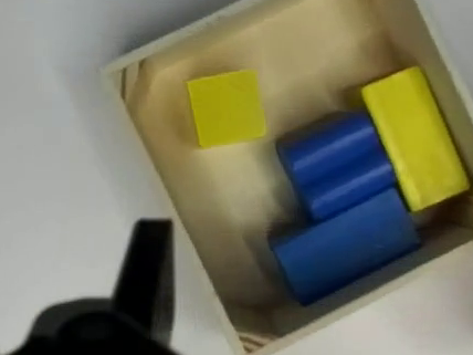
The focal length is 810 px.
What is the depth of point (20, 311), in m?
0.381
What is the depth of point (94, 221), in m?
0.383
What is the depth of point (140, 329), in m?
0.117
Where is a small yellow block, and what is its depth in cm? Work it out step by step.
Location: (402, 107)
Opposite edges: (390, 76), (441, 200)
Size in pixels = √((441 − 390)² + (200 − 76)²) = 134 px
Real size ≈ 5.9 cm
Depth = focal length × real size / size in pixels = 810 × 5.9 / 134 = 35.7 cm
